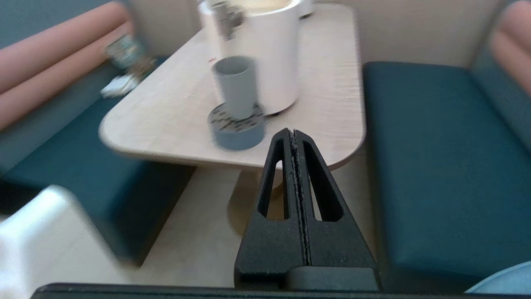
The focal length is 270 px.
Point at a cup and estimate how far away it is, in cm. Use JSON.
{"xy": [233, 89], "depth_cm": 51.2}
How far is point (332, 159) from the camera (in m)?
0.53
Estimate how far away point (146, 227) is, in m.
1.12
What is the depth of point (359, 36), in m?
1.42
